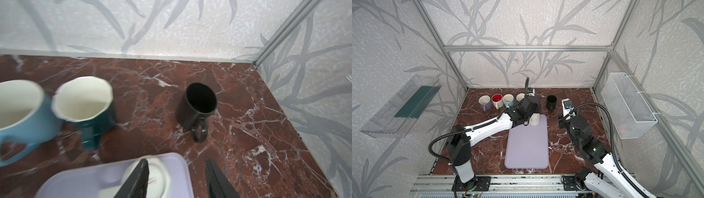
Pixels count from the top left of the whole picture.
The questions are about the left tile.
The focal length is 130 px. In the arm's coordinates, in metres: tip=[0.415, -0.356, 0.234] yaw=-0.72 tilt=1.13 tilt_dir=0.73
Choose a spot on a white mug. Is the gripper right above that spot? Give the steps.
White mug: pixel (158, 181)
Going straight down, the gripper lands at: (156, 181)
Gap right in the picture ≈ 0.004 m
Gap up in the picture ≈ 0.000 m
Picture right, in the arm's axes = (cos(yaw), sin(yaw)) = (cos(-0.72), sin(-0.72)) = (0.752, -0.659)
Picture up, in the arm's axes = (-sin(yaw), cos(yaw)) = (0.659, 0.752)
Move = gap right · picture right + gap up · picture up = 0.004 · (0.752, -0.659) + 0.000 · (0.659, 0.752) = (0.003, -0.003) m
Target = tip + move = (0.415, -0.356) + (0.003, -0.003) = (0.418, -0.359) m
Distance to move = √(0.003² + (-0.003)²) = 0.004 m
Lined up (within 0.02 m)? 0.004 < 0.02, so yes
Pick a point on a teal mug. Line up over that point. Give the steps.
Teal mug: pixel (96, 117)
Going straight down, the gripper lands at: (156, 181)
Gap right in the picture ≈ -0.102 m
Gap up in the picture ≈ 0.082 m
Picture right, in the arm's axes = (cos(yaw), sin(yaw)) = (cos(-0.72), sin(-0.72)) = (0.752, -0.659)
Picture up, in the arm's axes = (-sin(yaw), cos(yaw)) = (0.659, 0.752)
Move = gap right · picture right + gap up · picture up = -0.102 · (0.752, -0.659) + 0.082 · (0.659, 0.752) = (-0.023, 0.129) m
Target = tip + move = (0.415, -0.356) + (-0.023, 0.129) = (0.392, -0.227) m
Distance to move = √((-0.023)² + 0.129²) = 0.131 m
Already lined up (within 0.02 m)? 0.131 ≥ 0.02, so no
